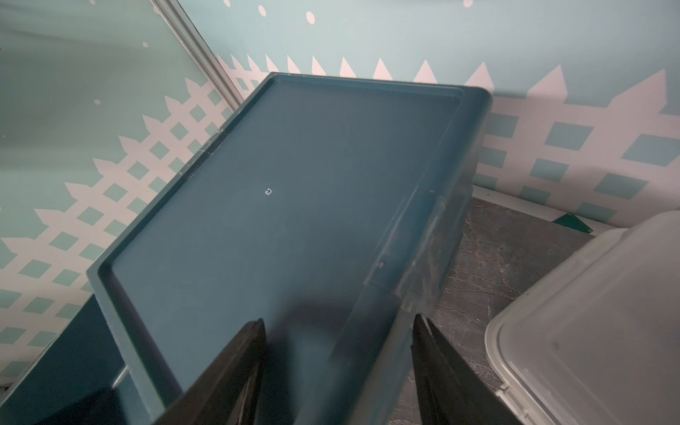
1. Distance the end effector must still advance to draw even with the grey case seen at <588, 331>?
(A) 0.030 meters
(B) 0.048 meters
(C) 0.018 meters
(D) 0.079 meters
A
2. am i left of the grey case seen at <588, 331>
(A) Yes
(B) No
A
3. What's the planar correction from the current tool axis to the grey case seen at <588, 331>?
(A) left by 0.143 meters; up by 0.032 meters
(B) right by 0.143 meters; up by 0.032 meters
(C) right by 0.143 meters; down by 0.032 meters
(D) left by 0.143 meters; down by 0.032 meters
C
